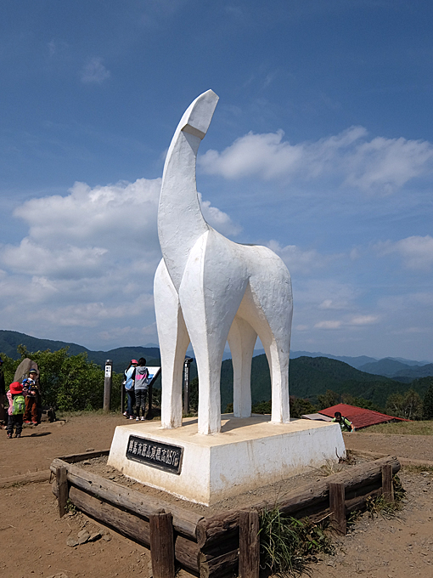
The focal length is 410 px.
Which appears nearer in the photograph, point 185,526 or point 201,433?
point 185,526

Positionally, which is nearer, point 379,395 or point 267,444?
point 267,444

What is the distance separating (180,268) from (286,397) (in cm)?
253

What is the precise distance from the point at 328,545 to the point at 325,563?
1.07ft

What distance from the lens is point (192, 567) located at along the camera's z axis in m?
3.35

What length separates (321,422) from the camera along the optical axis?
245 inches

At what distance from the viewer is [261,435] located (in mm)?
5031

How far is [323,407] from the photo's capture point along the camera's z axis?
35.0 metres

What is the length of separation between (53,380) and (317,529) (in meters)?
12.6

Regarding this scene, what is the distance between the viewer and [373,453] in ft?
20.4

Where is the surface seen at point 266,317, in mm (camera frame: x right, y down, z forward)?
(715, 410, 5949)

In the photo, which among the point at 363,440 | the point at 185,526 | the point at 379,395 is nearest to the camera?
the point at 185,526

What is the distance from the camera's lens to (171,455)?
466 centimetres

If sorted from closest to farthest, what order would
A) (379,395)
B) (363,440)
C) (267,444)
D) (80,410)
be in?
1. (267,444)
2. (363,440)
3. (80,410)
4. (379,395)

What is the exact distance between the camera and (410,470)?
662 cm

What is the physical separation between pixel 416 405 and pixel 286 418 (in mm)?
28226

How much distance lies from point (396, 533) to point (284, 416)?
2.01 m

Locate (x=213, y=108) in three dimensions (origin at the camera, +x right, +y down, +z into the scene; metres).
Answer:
(-0.04, -2.42, 5.55)

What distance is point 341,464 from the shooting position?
19.0 feet

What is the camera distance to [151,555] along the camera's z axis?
3453 millimetres

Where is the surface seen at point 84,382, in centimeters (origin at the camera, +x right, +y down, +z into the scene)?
(-477, 339, 1493)

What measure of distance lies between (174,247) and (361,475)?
141 inches

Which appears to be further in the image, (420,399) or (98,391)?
(420,399)
